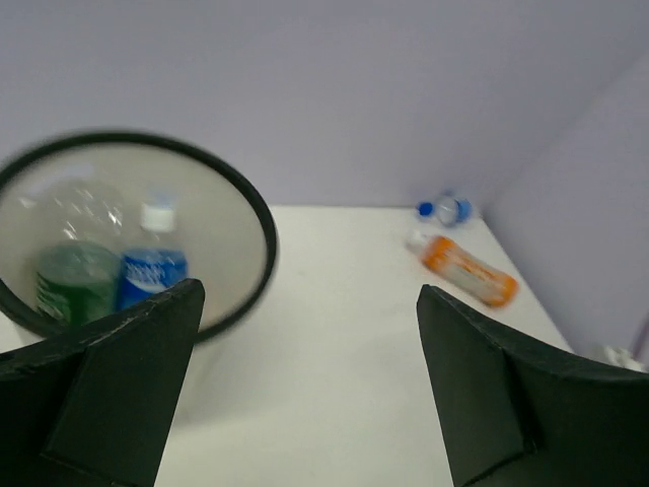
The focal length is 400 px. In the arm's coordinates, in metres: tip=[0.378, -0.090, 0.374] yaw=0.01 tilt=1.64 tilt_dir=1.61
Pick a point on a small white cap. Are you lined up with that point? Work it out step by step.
Small white cap: at (158, 218)
Spot straight below the gripper: below the image
Gap right in the image: about -0.086 m
Gap up in the image: about 0.183 m
Image right, in the arm's axes = (cos(yaw), sin(yaw)) = (cos(0.01), sin(0.01)) = (1.000, 0.010)
Image up, in the arm's axes = (-sin(yaw), cos(yaw)) = (-0.010, 1.000)
Move = gap right * image right + gap up * image up = -0.086 * (1.000, 0.010) + 0.183 * (-0.010, 1.000) = (-0.088, 0.182) m
New position = tip + move = (0.378, -0.090) + (-0.088, 0.182) = (0.290, 0.092) m
Distance to move = sqrt((-0.088)^2 + 0.182^2) = 0.202 m
Lined up (within 0.02 m)? 0.202 >= 0.02, so no
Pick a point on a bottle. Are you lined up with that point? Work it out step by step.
Bottle: at (154, 263)
Spot straight below the gripper: below the image
Gap right in the image: about -0.077 m
Gap up in the image: about 0.146 m
Image right, in the arm's axes = (cos(yaw), sin(yaw)) = (cos(0.01), sin(0.01)) = (1.000, 0.010)
Image up, in the arm's axes = (-sin(yaw), cos(yaw)) = (-0.010, 1.000)
Move = gap right * image right + gap up * image up = -0.077 * (1.000, 0.010) + 0.146 * (-0.010, 1.000) = (-0.078, 0.145) m
New position = tip + move = (0.378, -0.090) + (-0.078, 0.145) = (0.300, 0.055) m
Distance to move = sqrt((-0.078)^2 + 0.145^2) = 0.165 m
Lined up (within 0.02 m)? 0.165 >= 0.02, so no
